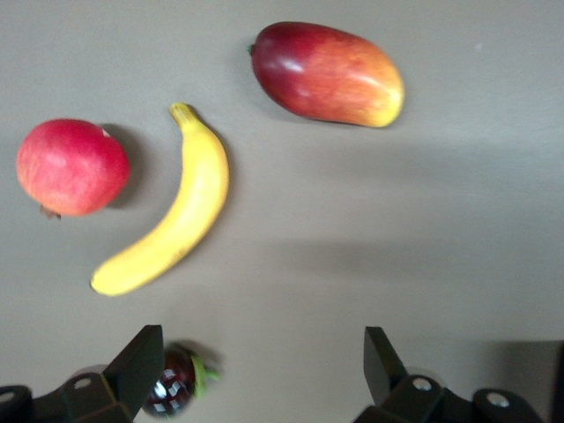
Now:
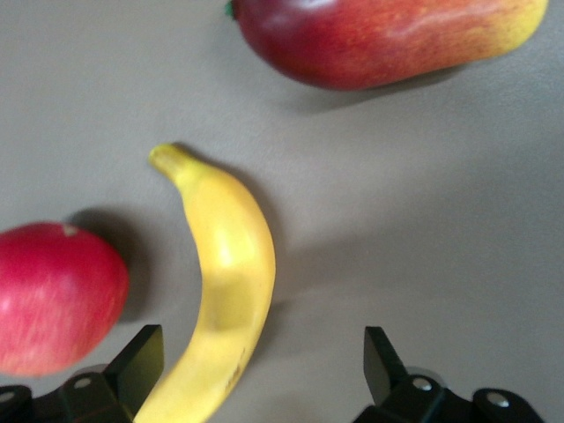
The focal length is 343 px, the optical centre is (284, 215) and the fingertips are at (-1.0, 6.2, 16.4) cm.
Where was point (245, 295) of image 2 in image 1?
[202, 209]
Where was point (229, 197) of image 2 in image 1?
[212, 150]
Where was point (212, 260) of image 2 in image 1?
[190, 182]
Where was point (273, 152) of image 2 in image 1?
[246, 132]
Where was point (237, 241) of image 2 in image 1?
[208, 178]
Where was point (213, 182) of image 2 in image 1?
[205, 137]
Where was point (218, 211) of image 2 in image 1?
[203, 156]
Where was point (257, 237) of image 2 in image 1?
[220, 179]
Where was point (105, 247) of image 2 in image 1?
[122, 151]
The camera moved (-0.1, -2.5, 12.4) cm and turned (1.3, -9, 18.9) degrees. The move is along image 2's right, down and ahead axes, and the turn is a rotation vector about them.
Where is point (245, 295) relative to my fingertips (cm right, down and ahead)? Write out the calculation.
In image 1: (202, 209)
Lens distortion: small
With the camera's turn undone = (202, 209) rotated by (-1.3, 9, -18.9) degrees = (260, 234)
Shift in y = 234 − 295 = -61 px
Pixels from centre = 234 − 215 = 19 px
Depth = (focal length × move down − pixels from centre × move ahead) ÷ shift = (343 × (-2.5) − 19 × 12.4) ÷ (-61) = (-857.5 − 235.6) ÷ (-61) = -1093.1 ÷ (-61) = 17.9 cm
Right of the camera = (x − centre x) × depth ÷ focal length = (245 − 284) × 17.9 ÷ 343 = -2.0 cm
Down from the camera = (y − centre y) × depth ÷ focal length = (295 − 215) × 17.9 ÷ 343 = 4.2 cm
Offset = (right, down, depth) − fingertips = (-2.0, 4.2, 17.9) − (-1.0, 6.2, 16.4) = (-1.0, -2.0, 1.5) cm
Between the fingers? no
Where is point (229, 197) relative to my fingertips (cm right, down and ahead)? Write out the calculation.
In image 1: (212, 150)
Lens distortion: small
With the camera's turn undone = (212, 150) rotated by (-1.3, 9, -18.9) degrees = (251, 177)
Shift in x = 251 − 229 = 22 px
Pixels from centre = 251 − 284 = -33 px
Depth = (focal length × move right − pixels from centre × move ahead) ÷ shift = (343 × (-0.1) − (-33) × 12.4) ÷ 22 = (-34.3 − (-409.2)) ÷ 22 = 374.9 ÷ 22 = 17.0 cm
Right of the camera = (x − centre x) × depth ÷ focal length = (229 − 284) × 17.0 ÷ 343 = -2.7 cm
Down from the camera = (y − centre y) × depth ÷ focal length = (197 − 215) × 17.0 ÷ 343 = -0.9 cm
Offset = (right, down, depth) − fingertips = (-2.7, -0.9, 17.0) − (-1.0, 6.2, 16.4) = (-1.7, -7.1, 0.6) cm
Between the fingers? no
